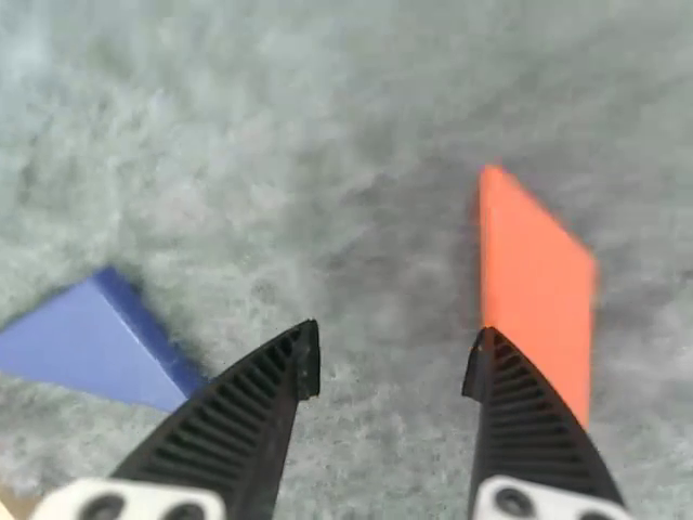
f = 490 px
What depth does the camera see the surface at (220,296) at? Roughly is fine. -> Around 13 centimeters.
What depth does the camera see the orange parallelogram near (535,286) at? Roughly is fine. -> Around 12 centimeters.
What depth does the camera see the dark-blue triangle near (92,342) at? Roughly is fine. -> Around 12 centimeters.
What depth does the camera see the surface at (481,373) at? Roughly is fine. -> Around 11 centimeters.
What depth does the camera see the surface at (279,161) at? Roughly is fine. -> Around 12 centimeters.
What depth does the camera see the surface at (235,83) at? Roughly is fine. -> Around 11 centimeters.
